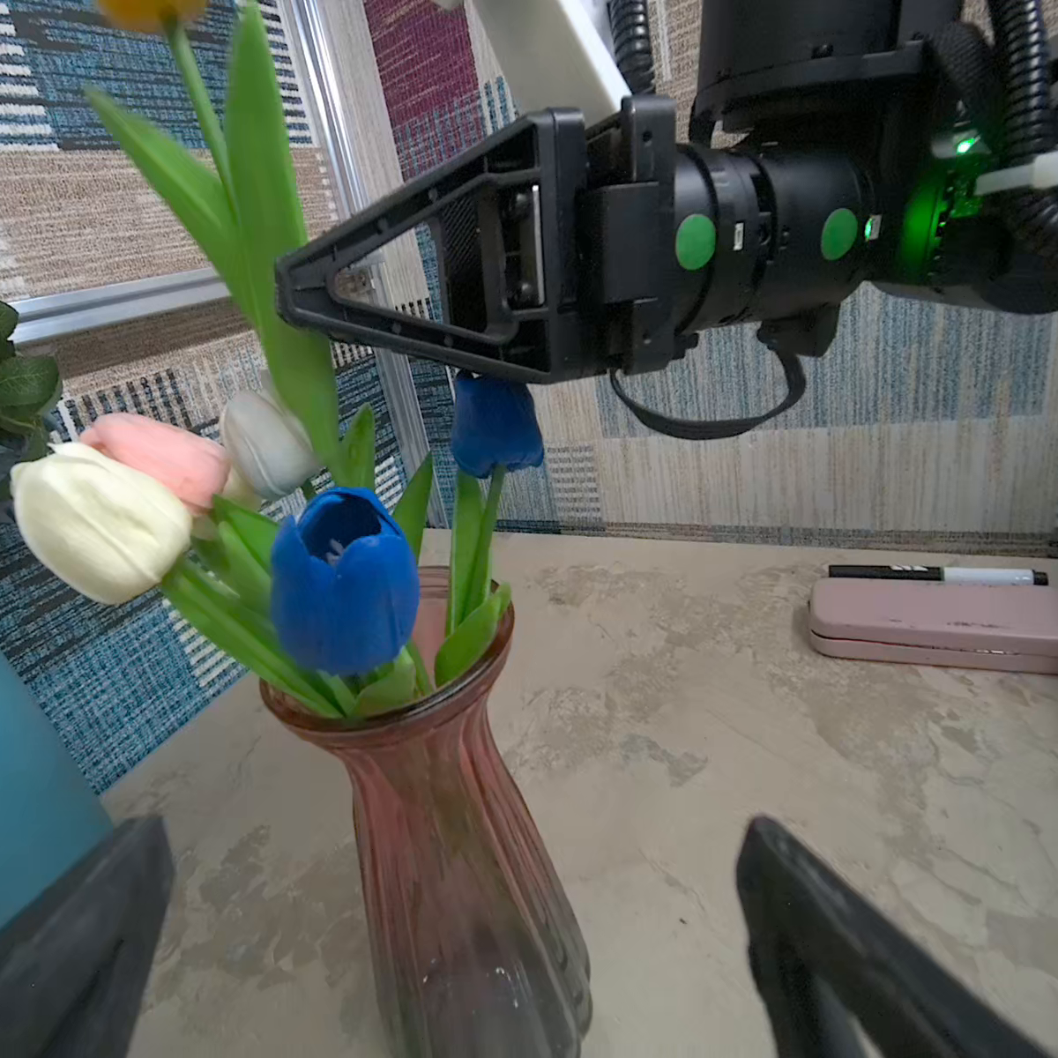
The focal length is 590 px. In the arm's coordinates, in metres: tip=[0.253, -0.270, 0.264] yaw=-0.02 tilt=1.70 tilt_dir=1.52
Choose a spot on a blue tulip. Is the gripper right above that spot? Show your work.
Blue tulip: at (347, 582)
Spot straight below the gripper: below the picture
Gap right in the picture ≈ -0.012 m
Gap up in the picture ≈ 0.037 m
Picture right, in the arm's axes = (cos(yaw), sin(yaw)) = (cos(-0.02), sin(-0.02)) = (1.000, -0.020)
Picture up, in the arm's axes = (-sin(yaw), cos(yaw)) = (0.020, 1.000)
Move = gap right * picture right + gap up * picture up = -0.012 * (1.000, -0.020) + 0.037 * (0.020, 1.000) = (-0.011, 0.037) m
Target = tip + move = (0.253, -0.270) + (-0.011, 0.037) = (0.242, -0.233) m
Distance to move = sqrt((-0.011)^2 + 0.037^2) = 0.039 m
Lined up (within 0.02 m)? 0.039 >= 0.02, so no
